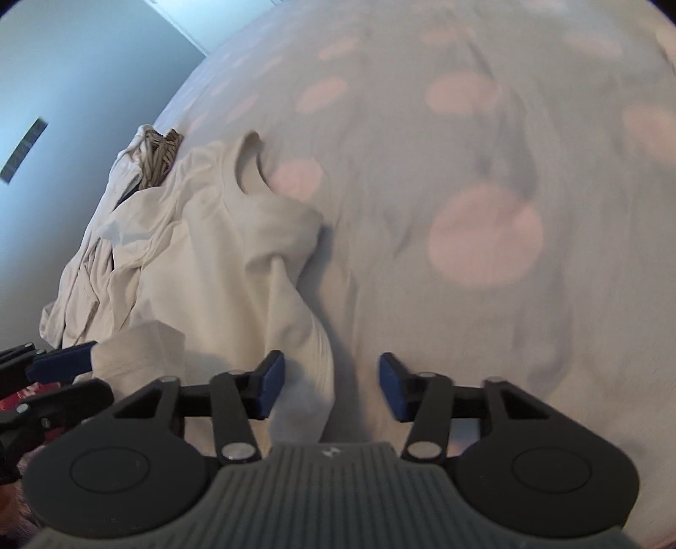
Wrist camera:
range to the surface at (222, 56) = 865 millimetres
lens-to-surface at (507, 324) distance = 142 millimetres
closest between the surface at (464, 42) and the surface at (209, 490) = The surface at (209, 490)
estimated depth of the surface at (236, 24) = 1817 millimetres
